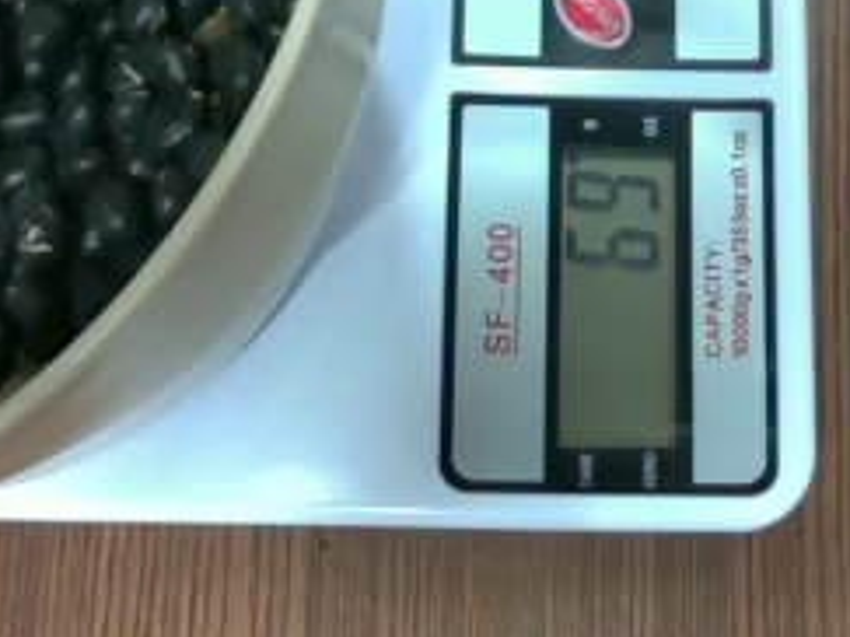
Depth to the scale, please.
It's 19.1 cm away.
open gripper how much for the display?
About 2.0 cm across.
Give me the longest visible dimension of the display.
About 5.1 cm.
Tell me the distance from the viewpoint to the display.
19.6 cm, roughly.
